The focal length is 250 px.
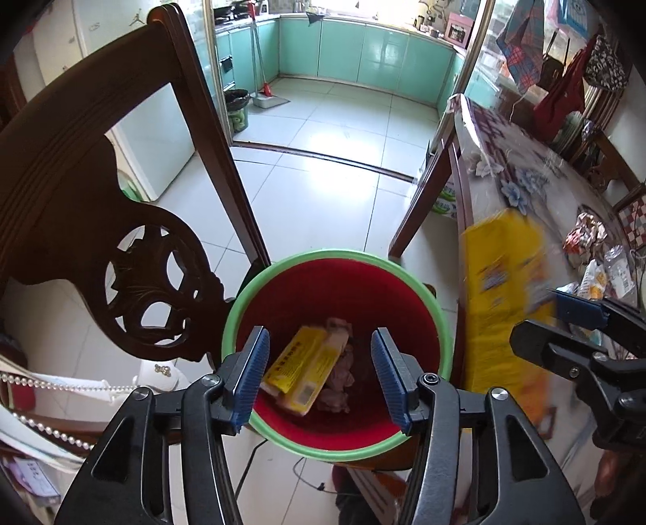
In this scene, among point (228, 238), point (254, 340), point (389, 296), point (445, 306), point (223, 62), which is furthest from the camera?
point (223, 62)

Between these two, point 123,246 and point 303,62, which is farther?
point 303,62

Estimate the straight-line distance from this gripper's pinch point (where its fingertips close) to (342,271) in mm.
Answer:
191

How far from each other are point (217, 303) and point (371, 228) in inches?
36.31

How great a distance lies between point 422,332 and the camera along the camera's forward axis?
27.3 centimetres

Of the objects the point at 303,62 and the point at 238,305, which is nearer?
the point at 238,305

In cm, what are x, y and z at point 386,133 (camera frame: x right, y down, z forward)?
(49.4, -95.2, 156.8)

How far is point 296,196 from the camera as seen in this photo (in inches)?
47.87

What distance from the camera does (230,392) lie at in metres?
0.072

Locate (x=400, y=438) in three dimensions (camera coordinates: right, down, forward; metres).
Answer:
(0.081, 0.171, 0.191)

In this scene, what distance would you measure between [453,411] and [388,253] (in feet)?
3.468

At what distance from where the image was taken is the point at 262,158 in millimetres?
1351

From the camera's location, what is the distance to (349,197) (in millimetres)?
1229

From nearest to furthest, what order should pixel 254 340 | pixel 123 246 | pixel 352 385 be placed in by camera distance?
pixel 254 340 → pixel 123 246 → pixel 352 385

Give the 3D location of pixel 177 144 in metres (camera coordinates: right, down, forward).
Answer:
(-0.840, -0.717, 1.174)

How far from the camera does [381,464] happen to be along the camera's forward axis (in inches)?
14.11

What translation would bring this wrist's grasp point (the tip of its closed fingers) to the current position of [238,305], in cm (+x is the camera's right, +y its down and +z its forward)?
(-8.5, 0.8, 12.0)

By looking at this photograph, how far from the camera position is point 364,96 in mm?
1893

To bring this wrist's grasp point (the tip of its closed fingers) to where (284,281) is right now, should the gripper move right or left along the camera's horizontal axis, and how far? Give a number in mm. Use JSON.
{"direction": "left", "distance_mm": 42}

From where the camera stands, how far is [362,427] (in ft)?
0.863

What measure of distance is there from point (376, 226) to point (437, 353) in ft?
3.164

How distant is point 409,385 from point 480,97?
128.0 cm

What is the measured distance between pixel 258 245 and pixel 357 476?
55.4cm

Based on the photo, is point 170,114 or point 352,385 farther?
point 170,114

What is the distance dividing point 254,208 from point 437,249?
915 mm

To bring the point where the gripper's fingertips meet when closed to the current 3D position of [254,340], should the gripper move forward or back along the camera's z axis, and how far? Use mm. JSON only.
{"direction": "back", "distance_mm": 24}

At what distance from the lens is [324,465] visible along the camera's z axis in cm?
66.5
